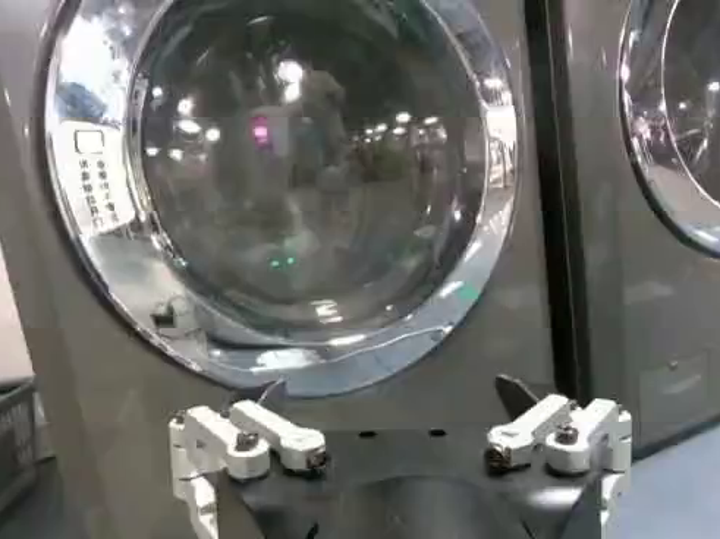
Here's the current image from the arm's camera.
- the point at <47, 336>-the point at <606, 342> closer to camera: The point at <47, 336>.
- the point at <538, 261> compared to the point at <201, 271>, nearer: The point at <201, 271>.
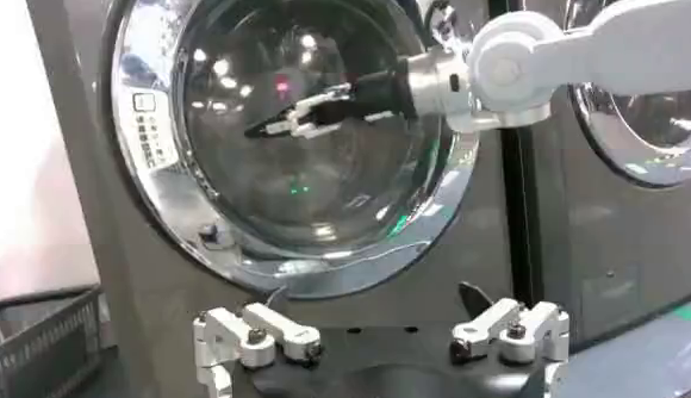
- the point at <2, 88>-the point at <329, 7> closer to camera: The point at <329, 7>.
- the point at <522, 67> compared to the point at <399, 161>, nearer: The point at <522, 67>.
